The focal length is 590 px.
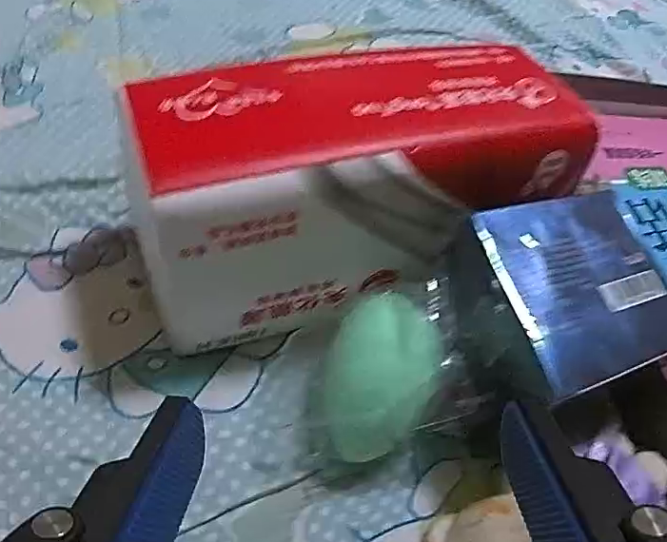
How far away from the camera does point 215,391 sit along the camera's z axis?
0.682 feet

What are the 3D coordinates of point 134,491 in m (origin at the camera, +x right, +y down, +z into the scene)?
(-0.031, 0.035, 0.084)

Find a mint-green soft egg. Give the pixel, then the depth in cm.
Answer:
[378, 390], 18.5 cm

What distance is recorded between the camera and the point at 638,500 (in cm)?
17.9

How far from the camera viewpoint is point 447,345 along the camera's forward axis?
191 millimetres

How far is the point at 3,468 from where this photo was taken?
0.168m

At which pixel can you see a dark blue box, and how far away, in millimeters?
(571, 285), 188 millimeters

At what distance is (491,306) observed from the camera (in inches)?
7.47

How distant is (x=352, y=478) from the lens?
0.200 m

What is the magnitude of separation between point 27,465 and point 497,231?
0.591 feet

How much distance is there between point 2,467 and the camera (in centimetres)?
16.8

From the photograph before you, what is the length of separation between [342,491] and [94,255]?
0.454 feet

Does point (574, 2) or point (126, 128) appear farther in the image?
point (574, 2)

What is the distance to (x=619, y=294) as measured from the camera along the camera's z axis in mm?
189

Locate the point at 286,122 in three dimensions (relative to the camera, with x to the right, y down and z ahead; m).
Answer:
(-0.015, -0.047, 0.181)

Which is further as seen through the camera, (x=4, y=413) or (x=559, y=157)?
(x=559, y=157)

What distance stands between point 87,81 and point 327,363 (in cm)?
21.7

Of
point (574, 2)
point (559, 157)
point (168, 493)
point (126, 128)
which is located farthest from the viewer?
point (574, 2)

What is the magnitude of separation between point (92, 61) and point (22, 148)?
83 millimetres
